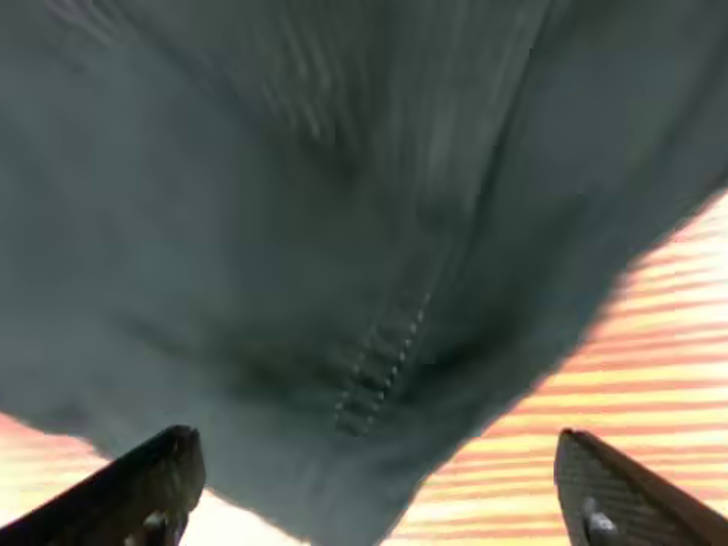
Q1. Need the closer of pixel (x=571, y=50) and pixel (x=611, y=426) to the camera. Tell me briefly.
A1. Pixel (x=571, y=50), by the look of it.

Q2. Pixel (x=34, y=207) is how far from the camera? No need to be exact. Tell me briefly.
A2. Its depth is about 14 centimeters.

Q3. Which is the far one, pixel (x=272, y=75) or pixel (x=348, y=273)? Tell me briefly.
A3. Probably pixel (x=348, y=273).

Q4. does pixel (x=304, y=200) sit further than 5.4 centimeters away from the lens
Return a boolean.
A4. True

